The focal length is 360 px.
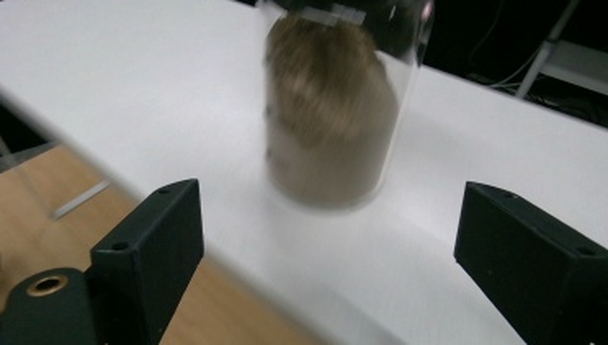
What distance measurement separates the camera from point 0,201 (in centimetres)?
44.7

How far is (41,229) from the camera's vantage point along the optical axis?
0.418 meters

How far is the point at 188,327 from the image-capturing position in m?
0.343

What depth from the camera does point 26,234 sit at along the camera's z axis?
41.3cm

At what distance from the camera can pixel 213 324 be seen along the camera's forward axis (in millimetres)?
347

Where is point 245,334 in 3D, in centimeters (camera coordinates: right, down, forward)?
(-5.7, 15.8, 34.2)

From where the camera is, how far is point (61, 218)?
1.412 feet

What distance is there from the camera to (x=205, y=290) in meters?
0.372

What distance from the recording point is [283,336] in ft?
1.125

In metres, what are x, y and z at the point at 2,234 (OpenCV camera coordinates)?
(-0.360, 0.074, 0.411)

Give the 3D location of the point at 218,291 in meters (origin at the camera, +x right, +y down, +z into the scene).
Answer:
(-0.091, 0.126, 0.371)

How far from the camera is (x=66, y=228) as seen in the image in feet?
1.380
